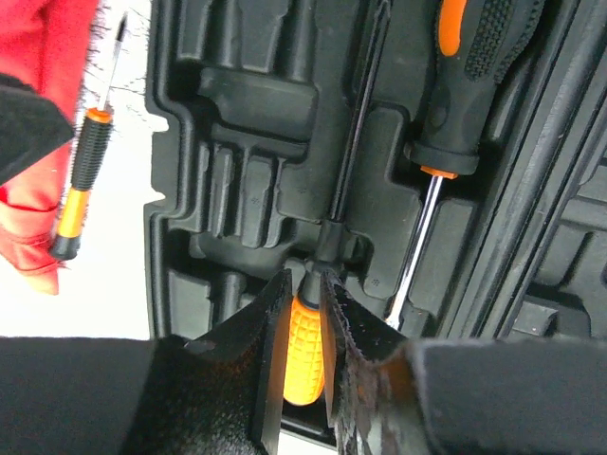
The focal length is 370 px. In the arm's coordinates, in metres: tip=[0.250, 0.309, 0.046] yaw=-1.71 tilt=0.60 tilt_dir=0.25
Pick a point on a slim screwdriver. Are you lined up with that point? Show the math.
Slim screwdriver: pixel (304, 374)
Spot straight below the gripper: (313, 264)
Offset right in the image ~ -0.003 m
Offset up in the image ~ -0.057 m
Image right, in the arm's axes = (cos(yaw), sin(yaw)) = (cos(-1.71), sin(-1.71)) = (-0.139, -0.990)
Image up, in the arm's axes = (-sin(yaw), cos(yaw)) = (0.990, -0.139)
Move = offset right * image right + offset up * image up = -0.003 * (-0.139, -0.990) + (-0.057) * (0.990, -0.139) = (-0.056, 0.011) m
New position = tip + move = (0.250, 0.309) + (-0.056, 0.011) = (0.194, 0.320) m
Distance to move = sqrt((-0.056)**2 + 0.011**2) = 0.057 m
Lined up (within 0.02 m)? 0.057 >= 0.02, so no
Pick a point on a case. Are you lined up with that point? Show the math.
Case: pixel (251, 80)
Spot straight below the gripper: (313, 264)
Offset right in the image ~ -0.029 m
Offset up in the image ~ 0.076 m
Image right, in the arm's axes = (cos(yaw), sin(yaw)) = (cos(-1.71), sin(-1.71)) = (-0.139, -0.990)
Image up, in the arm's axes = (-sin(yaw), cos(yaw)) = (0.990, -0.139)
Move = offset right * image right + offset up * image up = -0.029 * (-0.139, -0.990) + 0.076 * (0.990, -0.139) = (0.079, 0.018) m
New position = tip + move = (0.250, 0.309) + (0.079, 0.018) = (0.329, 0.327) m
Distance to move = sqrt(0.079**2 + 0.018**2) = 0.081 m
Lined up (within 0.02 m)? 0.081 >= 0.02, so no
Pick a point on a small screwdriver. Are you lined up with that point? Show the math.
Small screwdriver: pixel (96, 133)
Spot straight below the gripper: (313, 264)
Offset right in the image ~ -0.120 m
Offset up in the image ~ 0.053 m
Image right, in the arm's axes = (cos(yaw), sin(yaw)) = (cos(-1.71), sin(-1.71)) = (-0.139, -0.990)
Image up, in the arm's axes = (-sin(yaw), cos(yaw)) = (0.990, -0.139)
Move = offset right * image right + offset up * image up = -0.120 * (-0.139, -0.990) + 0.053 * (0.990, -0.139) = (0.069, 0.111) m
New position = tip + move = (0.250, 0.309) + (0.069, 0.111) = (0.319, 0.420) m
Distance to move = sqrt(0.069**2 + 0.111**2) = 0.131 m
Lined up (within 0.02 m)? 0.131 >= 0.02, so no
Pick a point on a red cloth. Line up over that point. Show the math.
Red cloth: pixel (43, 32)
Spot straight below the gripper: (313, 264)
Offset right in the image ~ -0.127 m
Offset up in the image ~ 0.097 m
Image right, in the arm's axes = (cos(yaw), sin(yaw)) = (cos(-1.71), sin(-1.71)) = (-0.139, -0.990)
Image up, in the arm's axes = (-sin(yaw), cos(yaw)) = (0.990, -0.139)
Move = offset right * image right + offset up * image up = -0.127 * (-0.139, -0.990) + 0.097 * (0.990, -0.139) = (0.114, 0.112) m
New position = tip + move = (0.250, 0.309) + (0.114, 0.112) = (0.364, 0.421) m
Distance to move = sqrt(0.114**2 + 0.112**2) = 0.160 m
Lined up before the move (within 0.02 m)? 0.160 >= 0.02, so no
